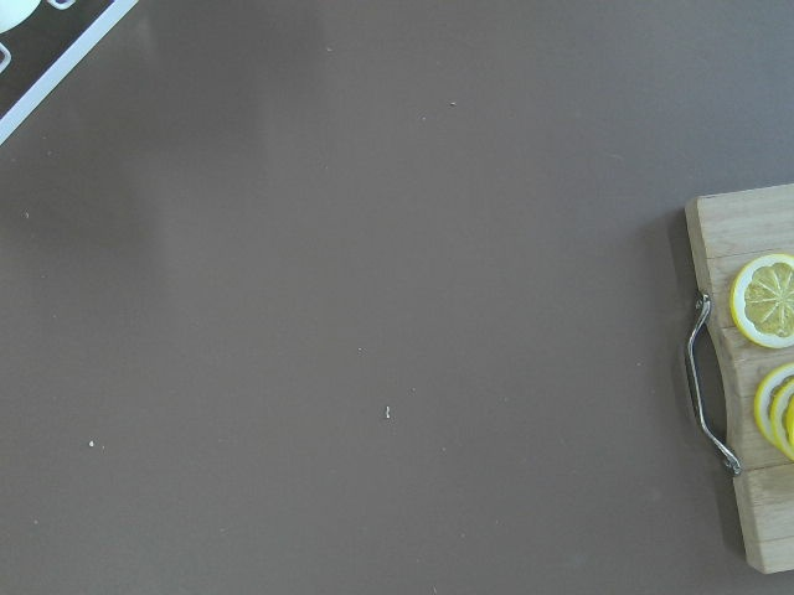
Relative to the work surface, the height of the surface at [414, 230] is 0 cm.
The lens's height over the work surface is 37 cm.
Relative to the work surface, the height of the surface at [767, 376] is 2 cm.
